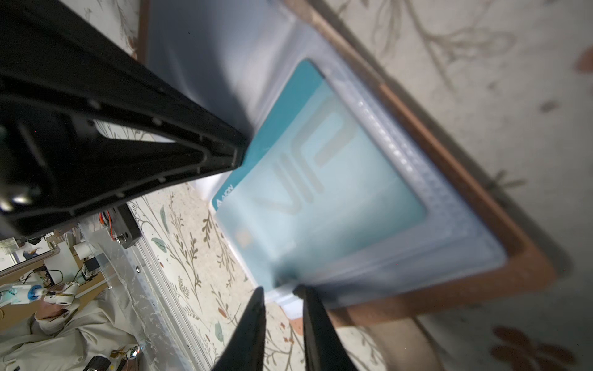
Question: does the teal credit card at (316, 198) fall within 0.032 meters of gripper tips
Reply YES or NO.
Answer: NO

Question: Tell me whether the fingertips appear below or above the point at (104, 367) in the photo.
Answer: above

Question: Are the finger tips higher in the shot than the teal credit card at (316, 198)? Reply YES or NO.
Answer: NO

